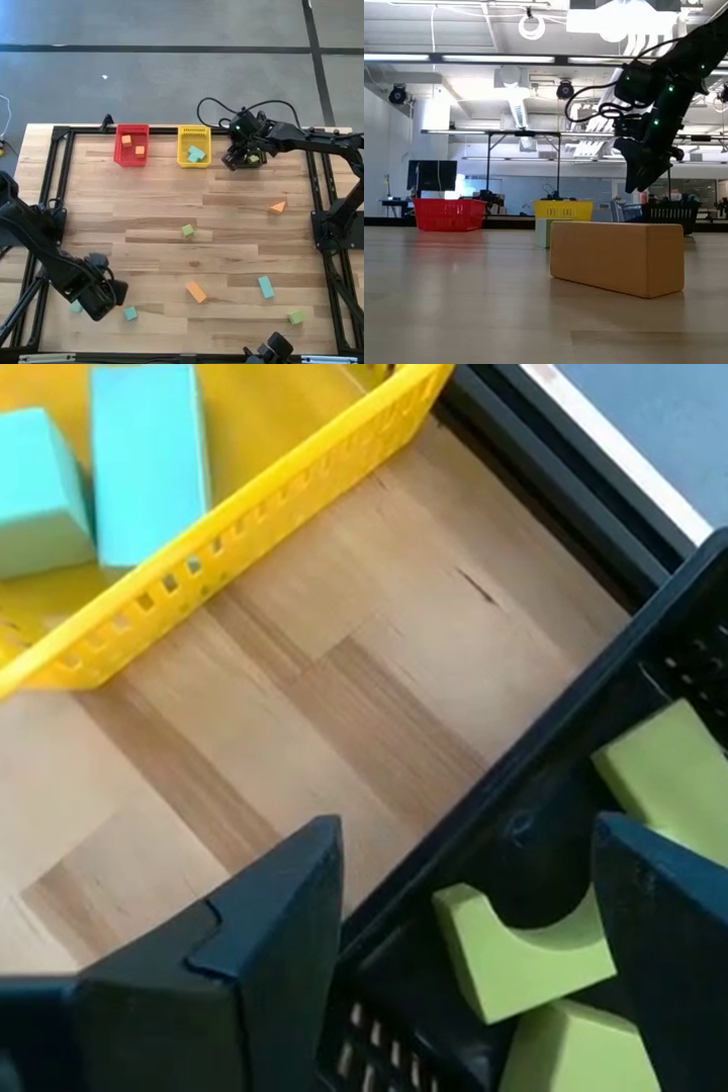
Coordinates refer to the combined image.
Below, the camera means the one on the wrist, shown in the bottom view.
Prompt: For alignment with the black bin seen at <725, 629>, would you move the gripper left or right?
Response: right

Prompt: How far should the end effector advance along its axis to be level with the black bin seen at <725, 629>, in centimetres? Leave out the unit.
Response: 7.8

